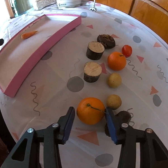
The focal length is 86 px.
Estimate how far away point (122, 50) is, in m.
0.191
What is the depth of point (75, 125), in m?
0.126
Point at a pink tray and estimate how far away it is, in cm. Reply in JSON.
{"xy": [46, 47], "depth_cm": 16.2}
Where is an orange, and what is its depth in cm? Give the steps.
Pixel: (90, 110)
Opposite edges: (76, 111), (104, 111)
Size in the image = 104 − 76 = 28 px
Real size ≈ 3.8 cm
Distance from the camera = focal length × real size ÷ size in the image = 86 × 3.8 ÷ 28 = 11.7 cm
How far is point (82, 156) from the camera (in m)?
0.104
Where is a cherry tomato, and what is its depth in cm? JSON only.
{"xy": [126, 50], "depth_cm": 18.1}
